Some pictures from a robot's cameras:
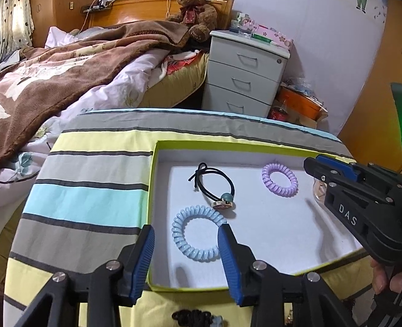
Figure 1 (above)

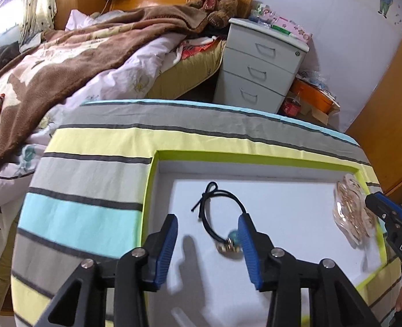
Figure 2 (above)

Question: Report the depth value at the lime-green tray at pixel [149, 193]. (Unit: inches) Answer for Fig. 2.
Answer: 5.1 in

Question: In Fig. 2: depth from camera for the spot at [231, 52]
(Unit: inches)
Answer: 30.3 in

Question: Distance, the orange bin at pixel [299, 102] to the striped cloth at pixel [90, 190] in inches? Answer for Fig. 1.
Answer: 47.4 in

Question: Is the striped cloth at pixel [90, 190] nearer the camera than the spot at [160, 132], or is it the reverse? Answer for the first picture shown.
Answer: the striped cloth at pixel [90, 190]

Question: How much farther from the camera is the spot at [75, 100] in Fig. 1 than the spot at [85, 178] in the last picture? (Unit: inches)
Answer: 9.6 in

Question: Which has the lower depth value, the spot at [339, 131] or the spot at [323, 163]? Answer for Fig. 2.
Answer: the spot at [323, 163]

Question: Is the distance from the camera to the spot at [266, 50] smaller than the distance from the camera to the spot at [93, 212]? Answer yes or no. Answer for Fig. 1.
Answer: no

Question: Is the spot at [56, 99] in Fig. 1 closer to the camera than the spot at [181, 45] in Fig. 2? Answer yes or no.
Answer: yes

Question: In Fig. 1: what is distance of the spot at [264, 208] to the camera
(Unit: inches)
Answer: 7.8 in

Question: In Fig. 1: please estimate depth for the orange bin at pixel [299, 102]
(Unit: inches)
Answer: 40.4 in

